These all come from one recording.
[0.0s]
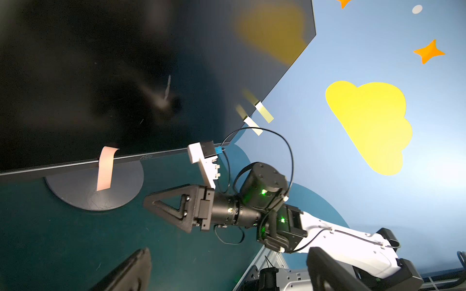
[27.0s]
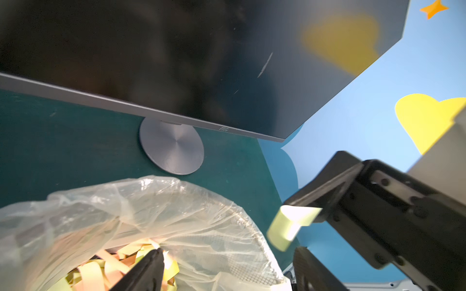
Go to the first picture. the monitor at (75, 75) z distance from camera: 0.143m
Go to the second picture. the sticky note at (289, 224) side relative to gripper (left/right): right
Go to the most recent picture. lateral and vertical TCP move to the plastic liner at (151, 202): left: 0.057m, up: 0.008m
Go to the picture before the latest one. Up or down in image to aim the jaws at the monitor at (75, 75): up
